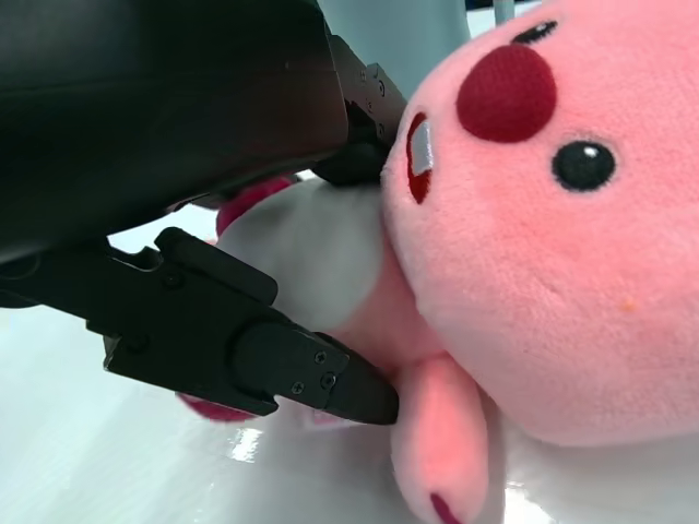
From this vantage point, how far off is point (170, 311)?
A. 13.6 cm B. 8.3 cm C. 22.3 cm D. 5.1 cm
B
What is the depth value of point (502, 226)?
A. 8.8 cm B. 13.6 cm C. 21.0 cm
A
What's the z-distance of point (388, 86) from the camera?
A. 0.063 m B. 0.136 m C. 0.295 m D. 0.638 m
B
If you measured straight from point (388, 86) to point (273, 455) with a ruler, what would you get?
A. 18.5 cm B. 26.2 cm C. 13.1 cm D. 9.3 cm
C
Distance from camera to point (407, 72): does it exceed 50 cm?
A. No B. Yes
A
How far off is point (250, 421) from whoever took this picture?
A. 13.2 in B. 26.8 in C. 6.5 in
C
